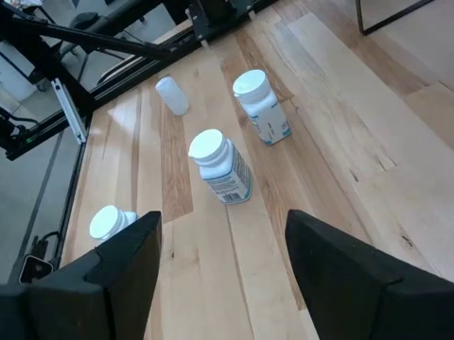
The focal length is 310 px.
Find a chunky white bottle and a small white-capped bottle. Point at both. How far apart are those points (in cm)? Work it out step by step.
Chunky white bottle: pixel (225, 173), depth ≈ 32.2 cm
Small white-capped bottle: pixel (112, 220), depth ≈ 32.8 cm
Difference in the image plane ≈ 13.1 cm
Depth difference = 32.8 - 32.2 = 0.6 cm
Straight-line distance = √(difference in the image plane² + depth difference²) = √(13.1² + 0.6²) = 13.1 cm
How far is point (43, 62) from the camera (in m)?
0.652
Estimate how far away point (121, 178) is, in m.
0.518
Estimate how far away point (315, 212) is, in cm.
30.7
